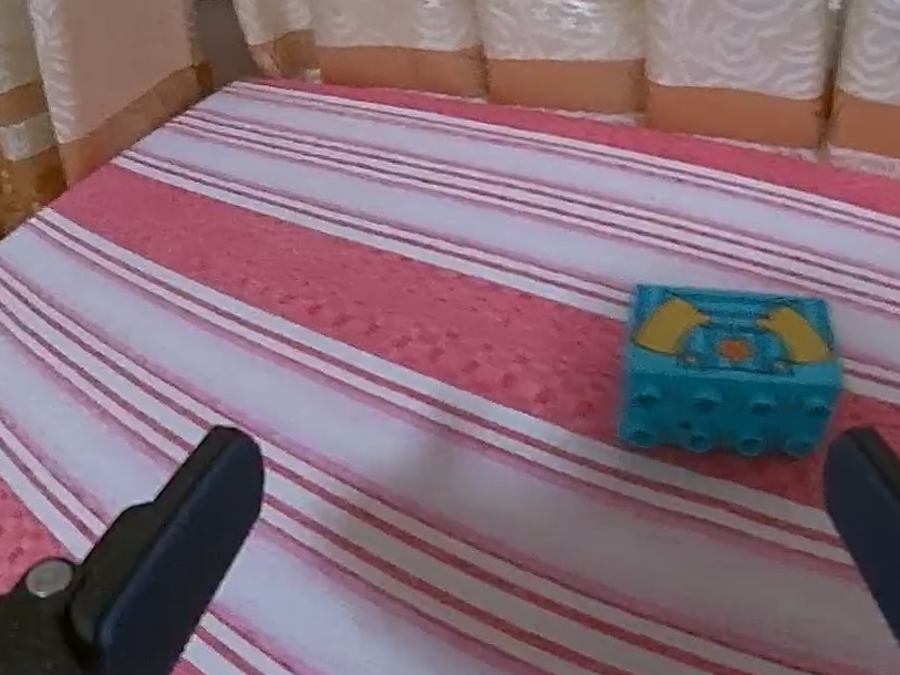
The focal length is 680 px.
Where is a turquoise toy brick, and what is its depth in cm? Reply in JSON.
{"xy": [730, 370], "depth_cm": 17.9}
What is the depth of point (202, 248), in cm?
28.2
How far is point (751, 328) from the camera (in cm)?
19.1
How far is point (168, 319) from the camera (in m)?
0.244
